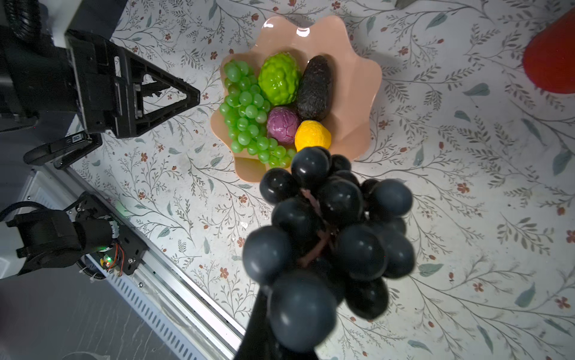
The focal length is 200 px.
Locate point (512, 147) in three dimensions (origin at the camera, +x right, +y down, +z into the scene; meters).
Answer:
(0.323, -0.036, 0.277)

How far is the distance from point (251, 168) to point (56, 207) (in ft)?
1.747

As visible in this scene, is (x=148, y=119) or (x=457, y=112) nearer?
(x=148, y=119)

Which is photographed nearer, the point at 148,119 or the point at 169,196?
the point at 148,119

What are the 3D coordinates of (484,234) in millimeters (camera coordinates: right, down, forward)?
(286, 76, 279)

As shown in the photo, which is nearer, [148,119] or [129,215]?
[148,119]

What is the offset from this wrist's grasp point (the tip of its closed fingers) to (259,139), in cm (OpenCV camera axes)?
(-2.7, -10.1, 20.7)

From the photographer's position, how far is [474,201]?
28.4 centimetres

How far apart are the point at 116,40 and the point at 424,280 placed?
2.510ft

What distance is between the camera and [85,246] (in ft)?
1.232

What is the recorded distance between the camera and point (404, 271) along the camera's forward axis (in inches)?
3.03

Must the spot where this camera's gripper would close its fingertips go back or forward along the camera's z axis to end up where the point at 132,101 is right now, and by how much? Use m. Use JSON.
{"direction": "forward", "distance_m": 0.075}

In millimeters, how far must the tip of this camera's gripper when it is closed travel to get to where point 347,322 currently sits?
296

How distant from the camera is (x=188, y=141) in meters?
0.411

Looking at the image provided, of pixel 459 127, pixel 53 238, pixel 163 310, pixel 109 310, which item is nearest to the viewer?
pixel 459 127

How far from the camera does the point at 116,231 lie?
0.427 m

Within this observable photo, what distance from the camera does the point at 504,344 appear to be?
265mm

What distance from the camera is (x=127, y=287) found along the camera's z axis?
1.393ft

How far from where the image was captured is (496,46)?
289 mm

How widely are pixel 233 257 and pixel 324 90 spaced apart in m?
0.304

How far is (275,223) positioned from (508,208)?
37.0cm

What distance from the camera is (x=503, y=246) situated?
0.272m

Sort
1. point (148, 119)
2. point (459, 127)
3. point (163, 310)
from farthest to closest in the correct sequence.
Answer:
point (163, 310), point (459, 127), point (148, 119)

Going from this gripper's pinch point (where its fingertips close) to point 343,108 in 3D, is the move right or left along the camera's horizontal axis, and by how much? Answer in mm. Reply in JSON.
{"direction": "right", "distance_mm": 105}

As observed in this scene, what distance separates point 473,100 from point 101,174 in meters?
0.717

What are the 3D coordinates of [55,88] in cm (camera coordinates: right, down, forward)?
(-17.5, -6.4, 15.9)

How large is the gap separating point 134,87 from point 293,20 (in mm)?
320
